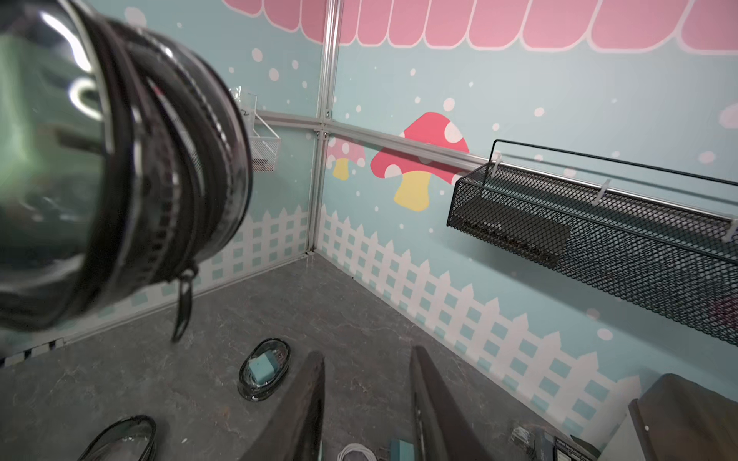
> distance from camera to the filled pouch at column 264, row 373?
18.7 in
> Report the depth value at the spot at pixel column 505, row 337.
23.2 in
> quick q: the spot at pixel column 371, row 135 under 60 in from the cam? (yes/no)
yes
